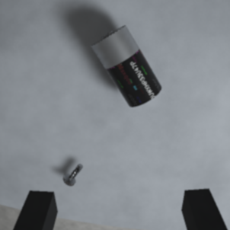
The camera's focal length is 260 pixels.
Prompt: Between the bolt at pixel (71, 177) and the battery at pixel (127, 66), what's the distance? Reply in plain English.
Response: Around 13.6 cm.

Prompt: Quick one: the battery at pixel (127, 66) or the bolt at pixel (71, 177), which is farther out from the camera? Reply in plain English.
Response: The bolt is further away.

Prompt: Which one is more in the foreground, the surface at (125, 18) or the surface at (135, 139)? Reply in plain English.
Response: That's the surface at (125, 18).

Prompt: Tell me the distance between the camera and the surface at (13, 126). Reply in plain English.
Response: Depth: 25.9 cm.

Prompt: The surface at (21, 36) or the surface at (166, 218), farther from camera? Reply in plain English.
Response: The surface at (166, 218), I'd say.

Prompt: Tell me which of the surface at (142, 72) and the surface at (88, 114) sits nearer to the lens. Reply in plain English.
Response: Going with the surface at (142, 72).

